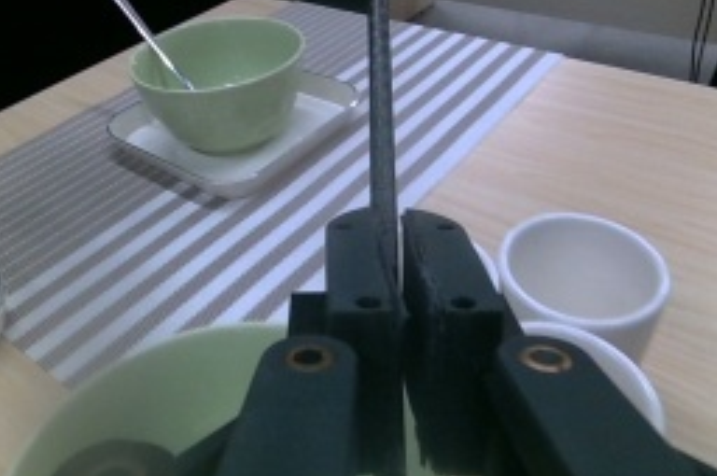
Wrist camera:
Depth of the small white cup at 581,267 from the viewer (centimeters)? Answer: ~26.4 cm
How wide does the hand have to open to take the green bowl at 233,51 (centimeters)? Answer: ~10.5 cm
Say which is more distant from the camera: the spoon at 172,68 or the grey striped placemat at 135,259. Answer: the spoon
